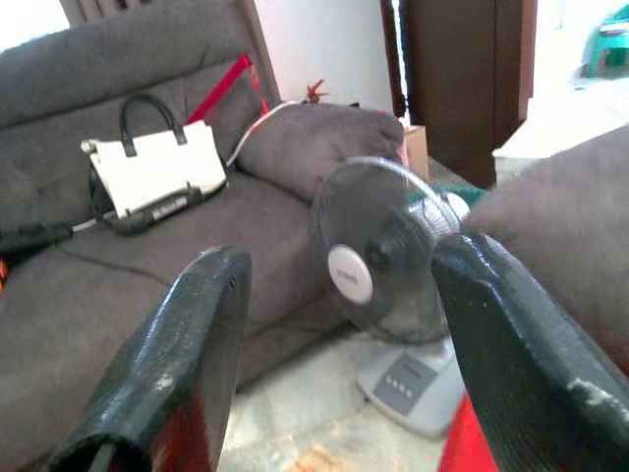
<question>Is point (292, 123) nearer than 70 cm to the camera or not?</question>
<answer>Nope</answer>
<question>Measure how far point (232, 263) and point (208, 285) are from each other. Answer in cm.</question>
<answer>Around 1.3 cm</answer>
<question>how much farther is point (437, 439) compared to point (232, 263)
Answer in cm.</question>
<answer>Around 68.0 cm</answer>
